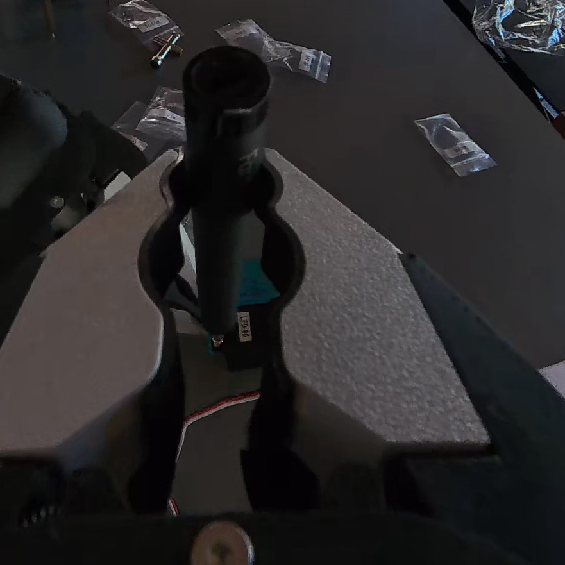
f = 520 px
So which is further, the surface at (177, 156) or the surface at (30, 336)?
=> the surface at (177, 156)
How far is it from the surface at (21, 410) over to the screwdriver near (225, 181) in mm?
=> 64 mm
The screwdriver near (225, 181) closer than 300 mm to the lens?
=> yep
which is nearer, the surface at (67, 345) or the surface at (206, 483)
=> the surface at (67, 345)
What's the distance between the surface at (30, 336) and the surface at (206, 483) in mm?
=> 217 mm
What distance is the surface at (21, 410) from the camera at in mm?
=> 69 mm
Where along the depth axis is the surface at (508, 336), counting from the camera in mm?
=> 357 mm
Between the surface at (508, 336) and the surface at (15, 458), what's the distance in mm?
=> 339 mm
